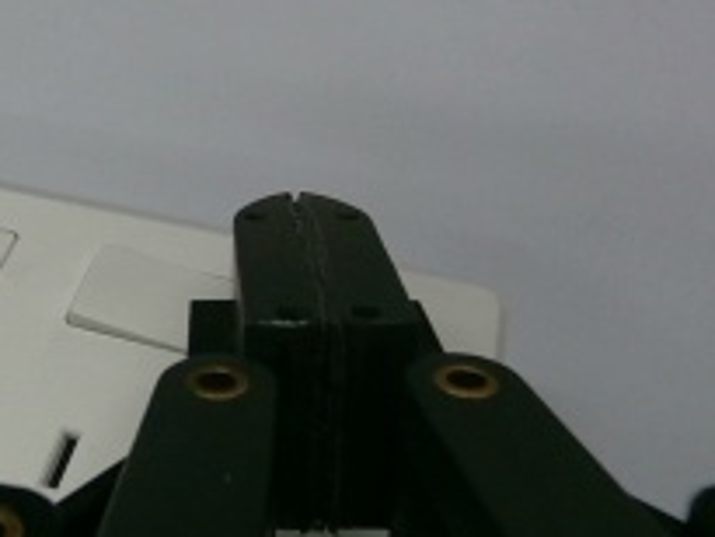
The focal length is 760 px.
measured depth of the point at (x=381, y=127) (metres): 0.170
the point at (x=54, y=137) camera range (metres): 0.162
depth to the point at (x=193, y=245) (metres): 0.119
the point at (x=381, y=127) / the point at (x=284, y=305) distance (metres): 0.095
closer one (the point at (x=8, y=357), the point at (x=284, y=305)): point at (x=284, y=305)
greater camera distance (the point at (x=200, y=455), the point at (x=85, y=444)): point at (x=85, y=444)
